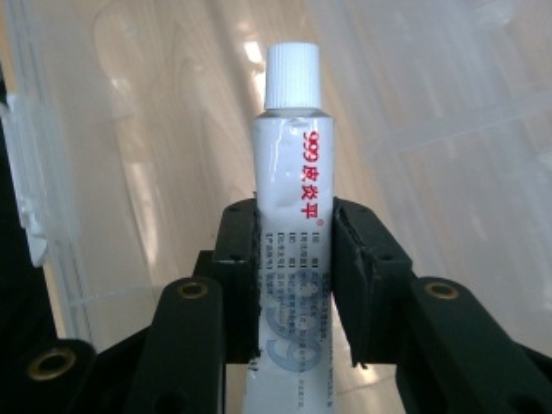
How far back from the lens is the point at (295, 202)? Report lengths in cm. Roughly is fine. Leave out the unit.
9
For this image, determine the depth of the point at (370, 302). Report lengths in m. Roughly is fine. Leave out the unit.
0.07
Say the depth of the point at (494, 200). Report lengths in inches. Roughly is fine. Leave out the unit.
10
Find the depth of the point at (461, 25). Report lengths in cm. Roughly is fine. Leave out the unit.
28
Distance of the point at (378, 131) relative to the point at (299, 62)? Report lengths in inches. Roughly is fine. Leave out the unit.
7
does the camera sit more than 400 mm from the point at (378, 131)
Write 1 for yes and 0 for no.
0
